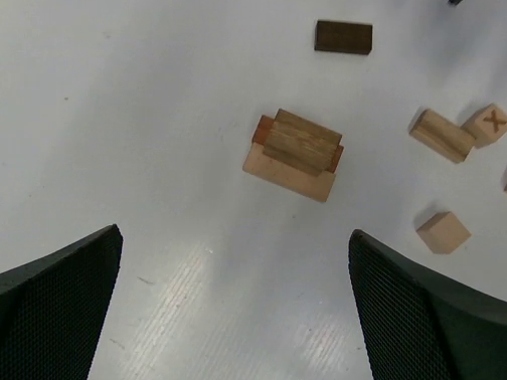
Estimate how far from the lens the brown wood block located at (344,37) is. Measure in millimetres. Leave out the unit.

416

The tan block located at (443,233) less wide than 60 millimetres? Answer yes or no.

yes

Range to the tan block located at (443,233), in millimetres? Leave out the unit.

372

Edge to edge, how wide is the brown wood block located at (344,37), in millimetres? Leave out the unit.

33

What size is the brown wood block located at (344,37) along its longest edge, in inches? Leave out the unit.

2.4

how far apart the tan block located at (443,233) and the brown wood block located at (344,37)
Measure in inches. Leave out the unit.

8.8

